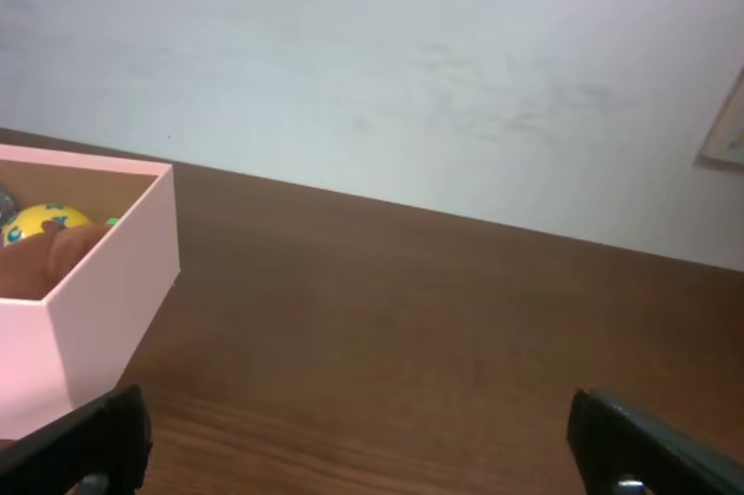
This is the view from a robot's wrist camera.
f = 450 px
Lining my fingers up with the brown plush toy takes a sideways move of 0.208 meters left.
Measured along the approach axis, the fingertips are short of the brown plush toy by 0.170 meters.
